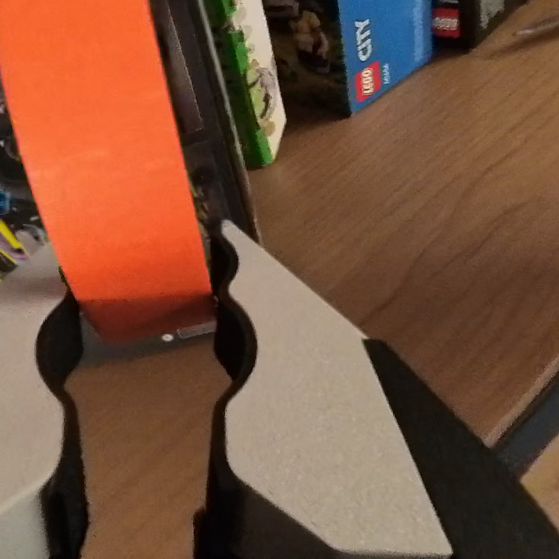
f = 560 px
Query: Could you estimate how far the wooden shelf at <462, 189> is from the camera? Round it.
Result: The wooden shelf at <462, 189> sits about 30 centimeters away.
Query: Say which is more distant from the camera: the surface at <351, 557> or the surface at <42, 196>.
Result: The surface at <42, 196> is the more distant one.
Query: camera to the surface at <367, 272> distance pls
Round it.
Result: I'd estimate 27 centimeters.
Query: Judging from the image, how far is the wooden shelf at <462, 189> from the surface at <320, 532>? Round it.
Result: That's roughly 26 centimeters.
Query: Looking at this photo, what's the depth of the surface at <530, 145>? Round it.
Result: Maybe 32 centimeters.
Query: What's the distance to the surface at <392, 51> from the camera position? Round it.
Result: Close to 37 centimeters.
Query: From where this photo was taken, how far away is the surface at <320, 532>? Round it.
Result: Around 7 centimeters.
Query: Tell me how far into the scene the surface at <250, 91> sits, measured from the camera. Round it.
Result: Maybe 31 centimeters.
